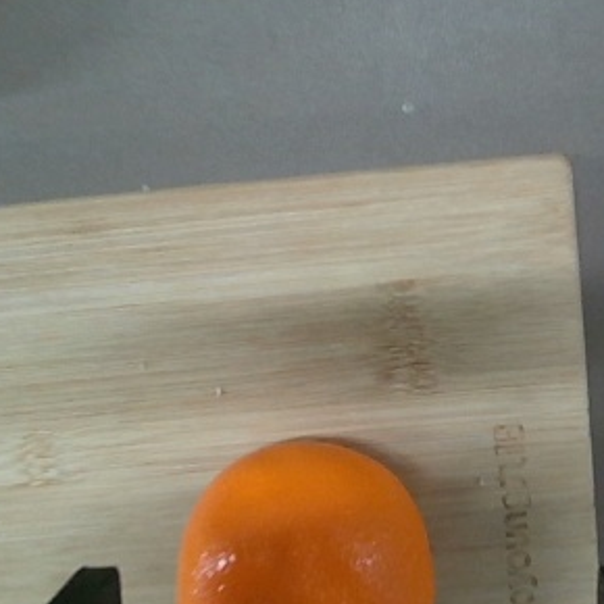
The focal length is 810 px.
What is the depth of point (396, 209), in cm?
25.2
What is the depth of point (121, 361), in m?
0.258
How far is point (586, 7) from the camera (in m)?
0.257
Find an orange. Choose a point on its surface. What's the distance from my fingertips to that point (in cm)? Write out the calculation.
Where the fingertips would meet: at (362, 584), depth ≈ 16.4 cm
Orange: at (307, 563), depth ≈ 21.3 cm
Forward = object depth - fingertip depth = 21.3 - 16.4 = 4.9 cm
Right of the fingertips ≈ -1.8 cm
Down from the fingertips ≈ 1.3 cm
Distance = sqrt(forward^2 + right^2 + down^2) = sqrt(4.9^2 + (-1.8)^2 + 1.3^2) = 5.4 cm
